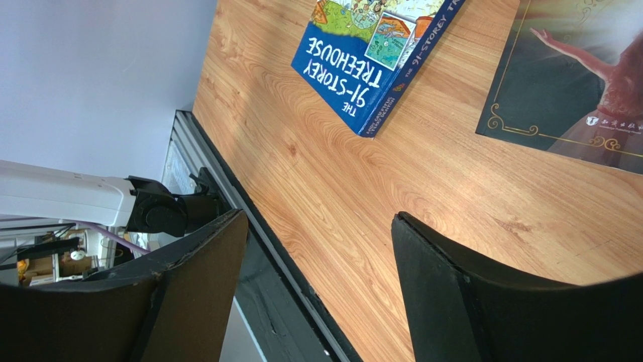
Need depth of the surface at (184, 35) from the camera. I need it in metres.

0.629 m

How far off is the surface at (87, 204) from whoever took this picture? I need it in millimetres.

409 mm

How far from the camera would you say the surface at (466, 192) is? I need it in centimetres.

24.7 cm

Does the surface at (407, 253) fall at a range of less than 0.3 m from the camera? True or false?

true

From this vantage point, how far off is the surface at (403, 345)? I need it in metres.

0.290 m

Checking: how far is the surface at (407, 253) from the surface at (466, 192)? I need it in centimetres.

14.9 cm

